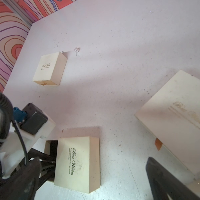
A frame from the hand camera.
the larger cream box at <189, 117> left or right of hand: Right
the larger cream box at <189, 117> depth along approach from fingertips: 0.057m
